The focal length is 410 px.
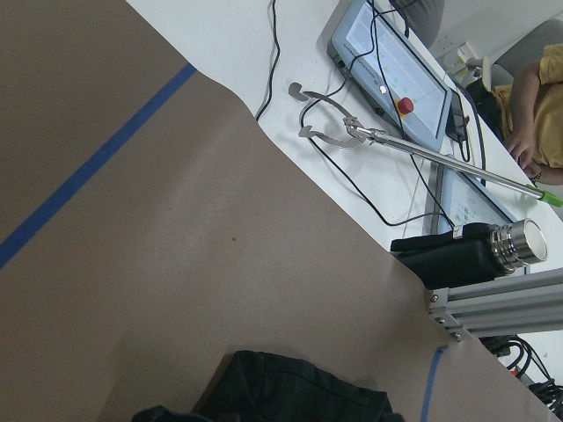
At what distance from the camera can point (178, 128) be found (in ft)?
1.138

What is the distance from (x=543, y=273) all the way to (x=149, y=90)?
40.3 cm

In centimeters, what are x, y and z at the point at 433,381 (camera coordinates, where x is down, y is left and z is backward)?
(18.4, -16.6, -44.9)

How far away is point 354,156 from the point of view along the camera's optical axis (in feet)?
2.199

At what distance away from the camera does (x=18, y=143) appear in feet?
0.878

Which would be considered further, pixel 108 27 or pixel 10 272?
pixel 108 27

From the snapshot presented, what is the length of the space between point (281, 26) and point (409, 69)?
0.992ft

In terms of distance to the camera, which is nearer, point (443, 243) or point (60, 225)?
point (60, 225)

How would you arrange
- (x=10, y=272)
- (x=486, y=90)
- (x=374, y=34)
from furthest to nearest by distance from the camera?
1. (x=486, y=90)
2. (x=374, y=34)
3. (x=10, y=272)

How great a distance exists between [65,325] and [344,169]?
474 millimetres

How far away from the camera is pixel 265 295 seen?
35.0 centimetres

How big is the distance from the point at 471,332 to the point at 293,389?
0.835ft

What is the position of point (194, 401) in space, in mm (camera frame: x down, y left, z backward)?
(132, 61, -287)

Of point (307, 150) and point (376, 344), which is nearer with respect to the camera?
point (376, 344)

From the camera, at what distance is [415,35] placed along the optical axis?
92.2cm

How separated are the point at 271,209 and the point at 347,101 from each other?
0.394m

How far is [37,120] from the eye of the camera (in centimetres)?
27.9

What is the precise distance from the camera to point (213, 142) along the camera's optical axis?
14.37 inches

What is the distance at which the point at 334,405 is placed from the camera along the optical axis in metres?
0.352

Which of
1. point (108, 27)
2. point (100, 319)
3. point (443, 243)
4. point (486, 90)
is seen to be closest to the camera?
point (100, 319)

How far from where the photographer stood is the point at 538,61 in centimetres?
145.1

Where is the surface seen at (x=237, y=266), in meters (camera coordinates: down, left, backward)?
(0.045, 0.037, -0.342)

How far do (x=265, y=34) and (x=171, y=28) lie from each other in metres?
0.163
